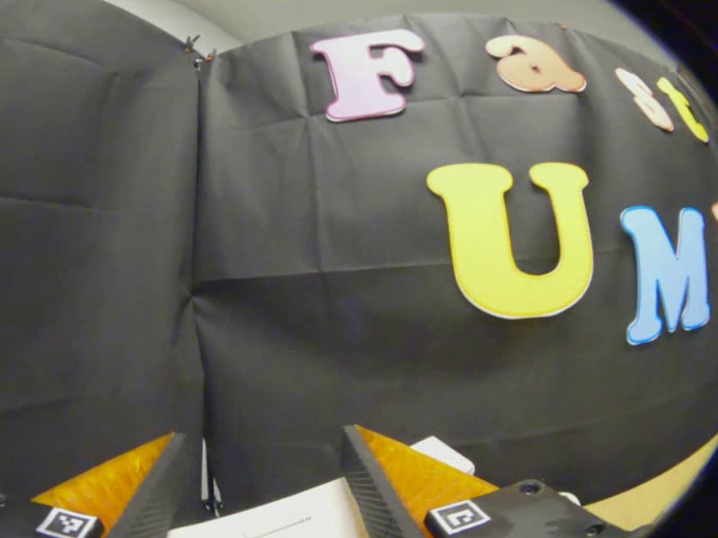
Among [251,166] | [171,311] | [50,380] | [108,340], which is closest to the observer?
[50,380]

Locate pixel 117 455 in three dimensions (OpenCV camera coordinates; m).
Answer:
(-0.440, 0.424, 0.435)

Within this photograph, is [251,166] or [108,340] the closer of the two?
[108,340]

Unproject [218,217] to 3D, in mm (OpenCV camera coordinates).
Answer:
(-327, -142, 737)

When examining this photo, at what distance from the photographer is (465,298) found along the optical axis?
0.611 meters

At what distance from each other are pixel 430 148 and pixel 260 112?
45.5 centimetres

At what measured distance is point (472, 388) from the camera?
0.592 metres

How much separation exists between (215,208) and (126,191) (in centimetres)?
22.7

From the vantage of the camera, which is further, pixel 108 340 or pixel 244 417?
pixel 244 417

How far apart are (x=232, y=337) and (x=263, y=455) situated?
32.9 centimetres

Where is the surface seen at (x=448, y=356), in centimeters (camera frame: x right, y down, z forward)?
(17.7, 17.9, 60.6)

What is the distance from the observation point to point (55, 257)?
400 millimetres

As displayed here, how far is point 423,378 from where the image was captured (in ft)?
1.997

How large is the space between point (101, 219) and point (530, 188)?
0.847m

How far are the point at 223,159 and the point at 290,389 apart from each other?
65.1cm

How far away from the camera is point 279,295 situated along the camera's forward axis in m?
0.681

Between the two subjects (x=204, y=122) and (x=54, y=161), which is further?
(x=204, y=122)

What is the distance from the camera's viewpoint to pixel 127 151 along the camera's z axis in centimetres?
56.7

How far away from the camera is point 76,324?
0.425 m

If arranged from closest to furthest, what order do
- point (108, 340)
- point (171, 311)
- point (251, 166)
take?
point (108, 340) → point (171, 311) → point (251, 166)

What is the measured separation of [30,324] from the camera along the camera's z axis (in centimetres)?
33.8

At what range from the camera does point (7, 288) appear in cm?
30.6

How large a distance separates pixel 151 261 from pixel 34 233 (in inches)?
10.71
